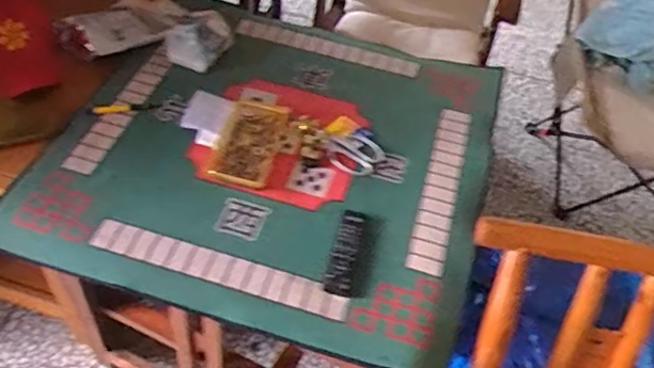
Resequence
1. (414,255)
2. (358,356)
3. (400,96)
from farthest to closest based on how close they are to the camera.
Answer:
(400,96), (414,255), (358,356)

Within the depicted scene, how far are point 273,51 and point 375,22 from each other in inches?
22.49

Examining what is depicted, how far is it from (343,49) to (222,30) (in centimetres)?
28.2

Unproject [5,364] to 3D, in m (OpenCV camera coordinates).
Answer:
(-0.790, 0.444, 1.476)

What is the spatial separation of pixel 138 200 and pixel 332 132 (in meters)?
0.37

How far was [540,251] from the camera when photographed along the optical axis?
0.93 m

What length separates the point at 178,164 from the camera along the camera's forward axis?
1.10 meters

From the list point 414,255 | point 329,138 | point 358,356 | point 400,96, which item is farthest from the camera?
point 400,96

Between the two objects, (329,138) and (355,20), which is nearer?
(329,138)

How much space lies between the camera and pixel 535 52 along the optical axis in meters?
2.40

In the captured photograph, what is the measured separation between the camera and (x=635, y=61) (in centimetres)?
164.8

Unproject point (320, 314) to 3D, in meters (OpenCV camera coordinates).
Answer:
(-0.011, 0.201, 0.933)

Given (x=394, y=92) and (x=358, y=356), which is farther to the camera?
(x=394, y=92)

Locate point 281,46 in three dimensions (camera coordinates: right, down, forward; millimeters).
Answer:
(-95, -288, 1261)

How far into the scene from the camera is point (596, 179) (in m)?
2.08

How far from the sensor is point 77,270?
37.18 inches

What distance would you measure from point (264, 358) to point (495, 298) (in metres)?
0.82

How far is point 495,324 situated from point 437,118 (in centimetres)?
44.8

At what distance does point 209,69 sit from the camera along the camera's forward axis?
1.23 m

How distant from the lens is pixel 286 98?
1.23 metres

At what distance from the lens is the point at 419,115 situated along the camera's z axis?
4.028ft

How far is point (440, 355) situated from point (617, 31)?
1.16 m
